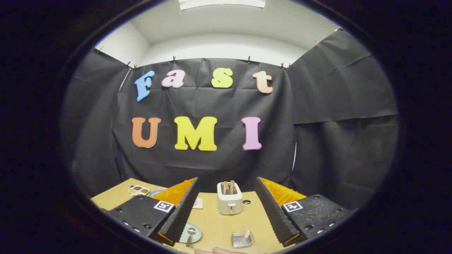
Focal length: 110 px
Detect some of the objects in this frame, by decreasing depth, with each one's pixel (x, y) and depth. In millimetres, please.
1. orange letter: [262, 78], 960 mm
2. yellow letter: [222, 79], 930 mm
3. purple letter: [251, 143], 897 mm
4. yellow letter: [204, 131], 881 mm
5. purple letter: [175, 78], 872 mm
6. blue letter: [144, 82], 820 mm
7. orange letter: [137, 122], 797 mm
8. white toaster: [230, 204], 432 mm

